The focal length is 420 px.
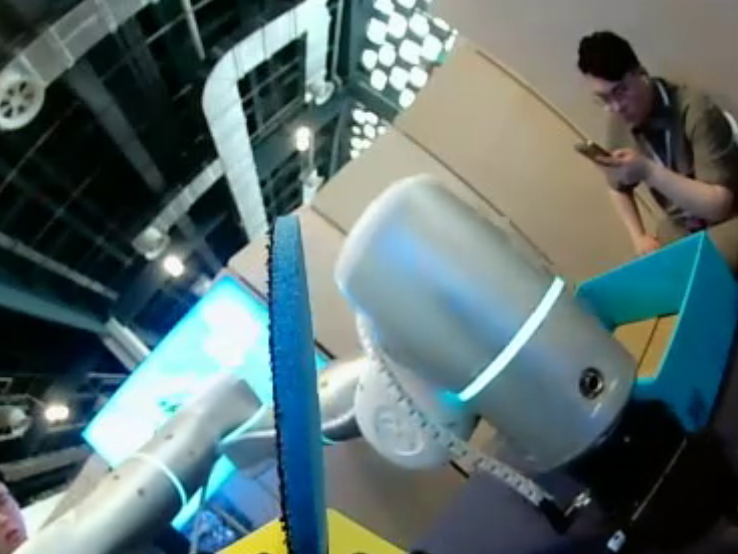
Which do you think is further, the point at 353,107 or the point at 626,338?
the point at 353,107

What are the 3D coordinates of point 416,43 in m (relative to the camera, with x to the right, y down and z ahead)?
(0.767, -3.409, 5.446)

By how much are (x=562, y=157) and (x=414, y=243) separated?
8.947 ft

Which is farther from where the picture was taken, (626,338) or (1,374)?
(1,374)

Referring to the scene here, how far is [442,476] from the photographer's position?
76.12 inches

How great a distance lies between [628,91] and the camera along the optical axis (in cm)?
96.1

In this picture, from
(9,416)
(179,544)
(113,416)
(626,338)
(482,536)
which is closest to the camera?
(482,536)

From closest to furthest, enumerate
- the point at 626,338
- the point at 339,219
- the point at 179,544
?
the point at 626,338 < the point at 179,544 < the point at 339,219

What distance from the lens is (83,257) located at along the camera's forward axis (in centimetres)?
565.2

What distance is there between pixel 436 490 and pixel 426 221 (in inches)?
80.34

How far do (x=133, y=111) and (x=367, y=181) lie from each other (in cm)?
396.5

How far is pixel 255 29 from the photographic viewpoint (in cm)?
466.3

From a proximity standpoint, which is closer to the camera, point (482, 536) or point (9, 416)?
point (482, 536)

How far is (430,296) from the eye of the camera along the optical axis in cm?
22.3

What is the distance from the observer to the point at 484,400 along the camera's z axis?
0.723 ft

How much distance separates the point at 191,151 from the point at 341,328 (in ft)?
16.753

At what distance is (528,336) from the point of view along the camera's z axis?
0.681 ft

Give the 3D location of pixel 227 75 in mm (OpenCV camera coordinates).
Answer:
(-1716, -2722, 4890)

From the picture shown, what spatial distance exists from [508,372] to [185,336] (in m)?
1.802

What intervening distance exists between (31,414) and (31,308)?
8.128 feet

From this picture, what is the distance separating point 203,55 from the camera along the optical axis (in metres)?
4.770

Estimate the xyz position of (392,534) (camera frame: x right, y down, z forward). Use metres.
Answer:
(0.154, 1.317, 1.898)

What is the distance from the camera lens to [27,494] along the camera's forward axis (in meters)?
5.023
